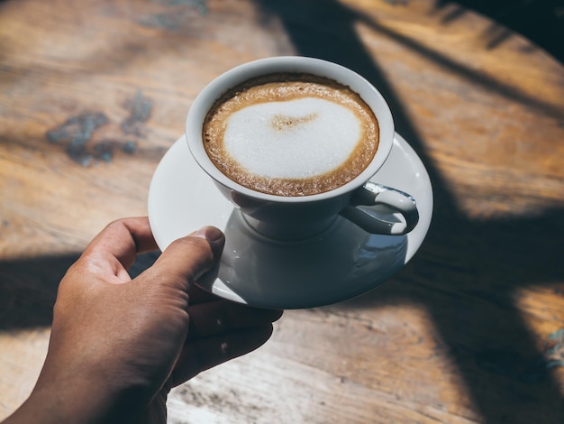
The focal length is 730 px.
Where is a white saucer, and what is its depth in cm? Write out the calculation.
Position in the image: (286, 261)
Endpoints: (151, 223), (416, 250)
Size in pixels = √((416 − 151)² + (250 − 223)²) = 266 px
Physical size ≈ 13.2 cm
Depth = focal length × physical size ÷ size in pixels = 730 × 13.2 ÷ 266 = 36.2 cm
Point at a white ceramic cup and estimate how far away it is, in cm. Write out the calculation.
Position in the image: (312, 206)
Endpoints: (198, 96), (411, 229)
Size in pixels = √((411 − 198)² + (229 − 96)²) = 251 px
Physical size ≈ 11.8 cm
Depth = focal length × physical size ÷ size in pixels = 730 × 11.8 ÷ 251 = 34.3 cm
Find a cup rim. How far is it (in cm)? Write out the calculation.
Position in the image: (289, 67)
Endpoints: (186, 117), (392, 119)
Size in pixels = √((392 − 186)² + (119 − 117)²) = 206 px
Physical size ≈ 10.3 cm
Depth = focal length × physical size ÷ size in pixels = 730 × 10.3 ÷ 206 = 36.5 cm
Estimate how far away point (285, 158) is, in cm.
35.0
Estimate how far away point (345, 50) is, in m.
0.49
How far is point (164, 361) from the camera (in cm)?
32.9
